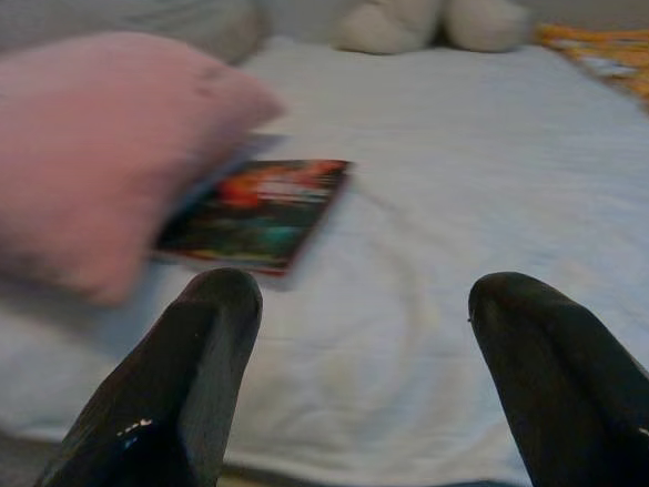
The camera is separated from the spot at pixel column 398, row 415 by 0.287 meters.
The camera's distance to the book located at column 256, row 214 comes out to 0.425 meters.
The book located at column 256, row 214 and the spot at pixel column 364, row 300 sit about 0.142 meters from each other.
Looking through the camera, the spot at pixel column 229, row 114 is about 0.482 meters away.
